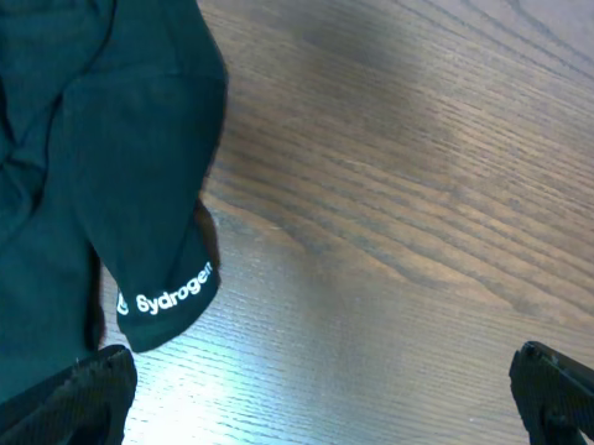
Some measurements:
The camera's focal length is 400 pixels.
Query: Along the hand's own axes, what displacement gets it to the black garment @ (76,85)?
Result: left: 148 mm, up: 41 mm, forward: 177 mm
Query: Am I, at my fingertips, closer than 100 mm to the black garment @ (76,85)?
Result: no
